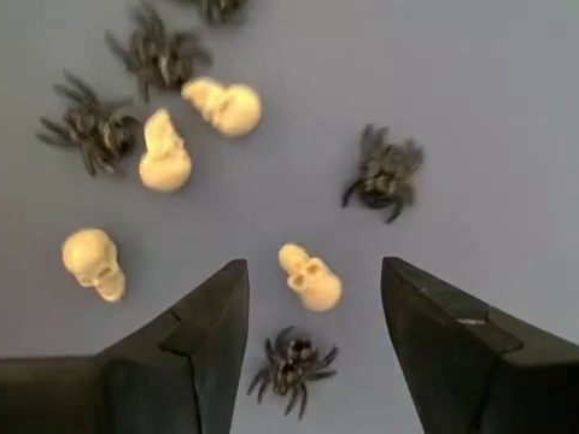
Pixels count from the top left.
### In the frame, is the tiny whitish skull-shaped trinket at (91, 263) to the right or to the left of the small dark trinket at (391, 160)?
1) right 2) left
2

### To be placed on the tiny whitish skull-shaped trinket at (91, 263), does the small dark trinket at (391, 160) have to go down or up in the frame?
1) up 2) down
2

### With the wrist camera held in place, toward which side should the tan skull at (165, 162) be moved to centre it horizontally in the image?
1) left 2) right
2

